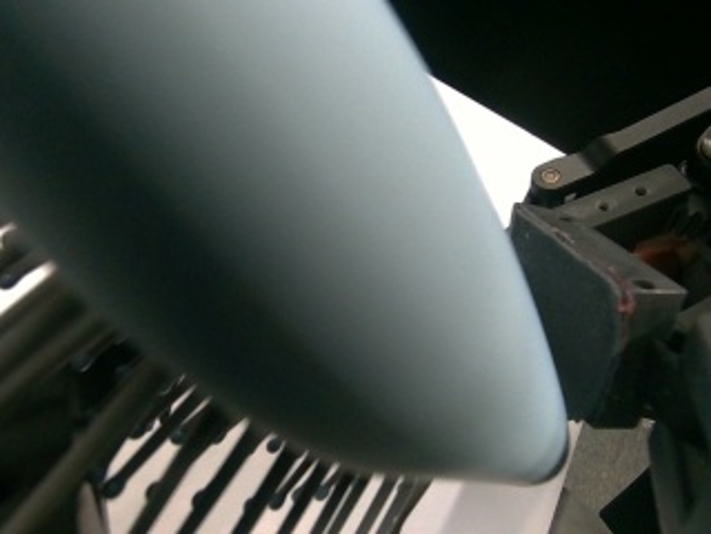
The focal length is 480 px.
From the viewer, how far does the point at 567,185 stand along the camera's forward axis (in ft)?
0.44

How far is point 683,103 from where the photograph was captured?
133 mm

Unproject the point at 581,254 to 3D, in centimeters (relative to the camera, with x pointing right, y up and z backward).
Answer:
(4.9, 0.3, -10.8)

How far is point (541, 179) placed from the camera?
137 millimetres

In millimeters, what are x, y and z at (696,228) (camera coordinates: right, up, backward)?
(90, 10, -131)

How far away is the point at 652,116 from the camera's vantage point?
0.13 meters

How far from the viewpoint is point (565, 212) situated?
132 millimetres

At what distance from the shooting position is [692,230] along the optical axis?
0.13m

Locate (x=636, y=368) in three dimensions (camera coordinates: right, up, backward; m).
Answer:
(0.057, -0.021, -0.101)

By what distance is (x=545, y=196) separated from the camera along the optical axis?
13.6 centimetres

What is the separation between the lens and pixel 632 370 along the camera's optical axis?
4.00 inches

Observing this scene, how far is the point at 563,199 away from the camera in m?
0.14
